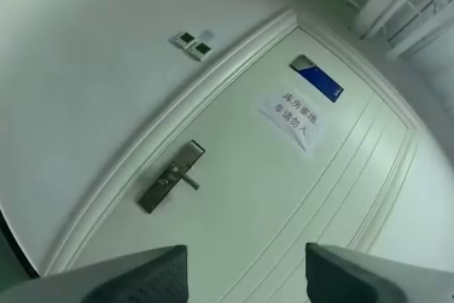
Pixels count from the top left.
### The length of the paper notice located at [292, 120] is what?
[1] 28 cm
[2] 15 cm
[1] 28 cm

### How far away does the paper notice located at [292, 120] sit from the point where this was shot?
[1] 19 cm
[2] 39 cm
[3] 77 cm
[3] 77 cm

### The blue sign located at [316, 79] is how far from the paper notice located at [292, 120]?
[1] 232 cm
[2] 55 cm
[3] 113 cm
[4] 27 cm
[4] 27 cm

### Can you tell how far the blue sign located at [316, 79] is from the camera?
[1] 160 cm
[2] 82 cm
[2] 82 cm

